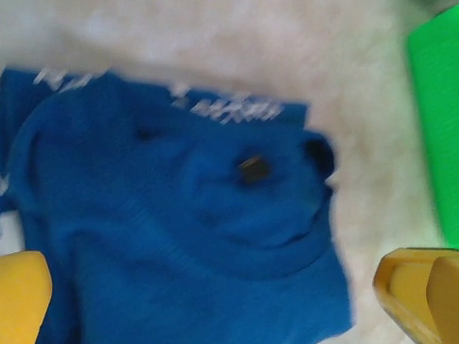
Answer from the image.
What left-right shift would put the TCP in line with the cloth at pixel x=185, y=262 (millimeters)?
23 mm left
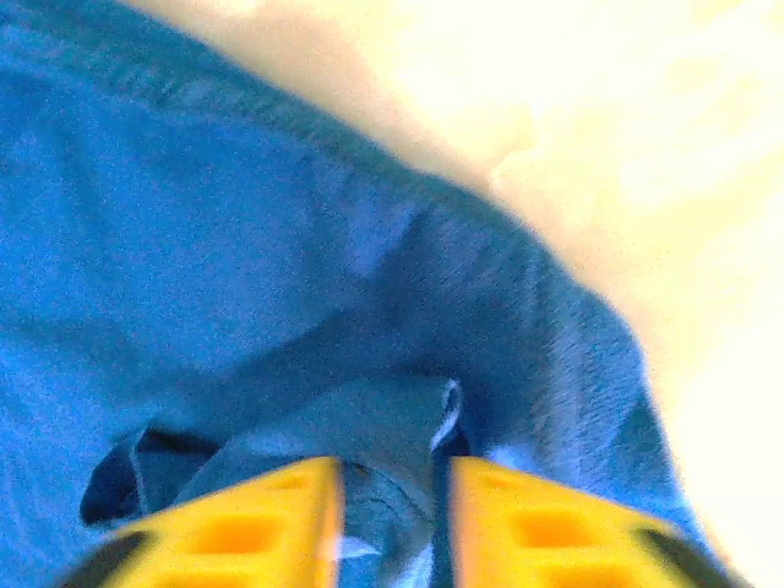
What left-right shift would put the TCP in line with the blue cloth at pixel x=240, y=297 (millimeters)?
42 mm left
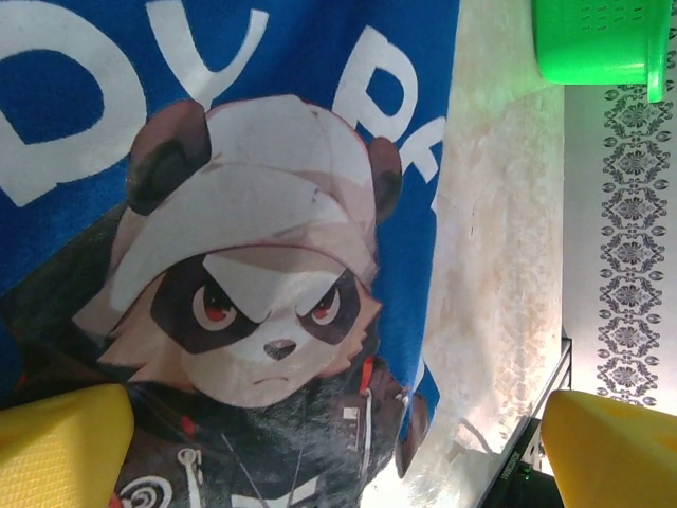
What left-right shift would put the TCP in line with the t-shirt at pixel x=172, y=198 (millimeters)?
38 mm left
